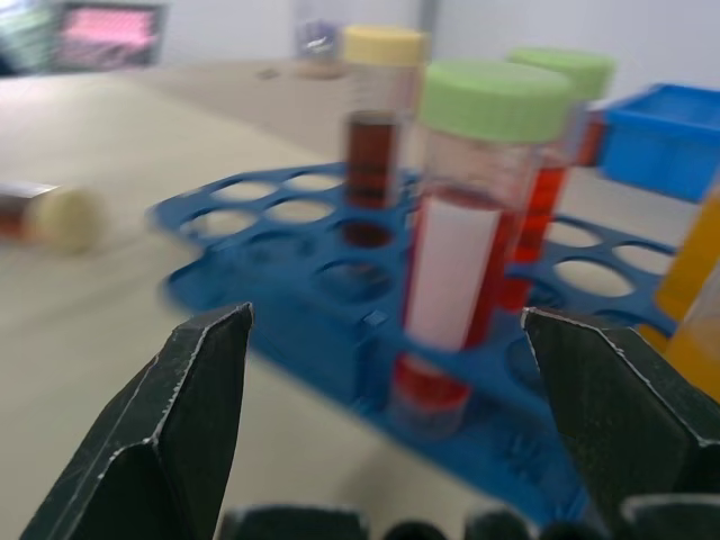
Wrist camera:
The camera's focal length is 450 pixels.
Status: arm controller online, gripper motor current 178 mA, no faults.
From the camera, how far is point 100,234? Answer: 25.0 cm
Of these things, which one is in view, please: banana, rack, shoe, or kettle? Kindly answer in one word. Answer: Rack
distance camera point 603,241 Answer: 19.7 cm
Depth of the green-capped red tube at 457,258 from the viewer? Answer: 11.5 cm
How distant is point 100,234 from the green-capped red tube at 457,258? Answer: 21.8 cm
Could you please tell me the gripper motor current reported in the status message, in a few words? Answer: It is 178 mA.
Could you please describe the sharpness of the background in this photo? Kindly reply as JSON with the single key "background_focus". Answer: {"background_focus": "blurry"}
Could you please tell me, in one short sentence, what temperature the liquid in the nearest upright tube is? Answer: I'm sorry, but I can't tell the liquid's temperature from a photo.
